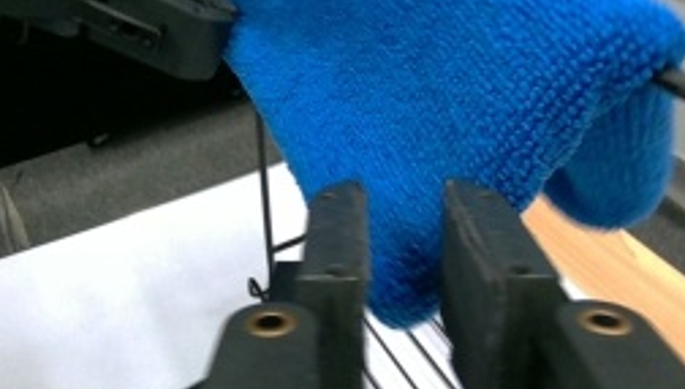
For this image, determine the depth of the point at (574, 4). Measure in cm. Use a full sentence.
Measured from the camera, the point at (574, 4) is 11.7 centimeters away.
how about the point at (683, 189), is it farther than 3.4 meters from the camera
No
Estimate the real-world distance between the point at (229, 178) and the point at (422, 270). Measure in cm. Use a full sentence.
The actual distance between the point at (229, 178) and the point at (422, 270) is close to 141.9 centimeters.
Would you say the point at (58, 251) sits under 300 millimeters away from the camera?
No
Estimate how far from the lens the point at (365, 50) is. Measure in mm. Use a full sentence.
The point at (365, 50) has a depth from the camera of 152 millimeters.
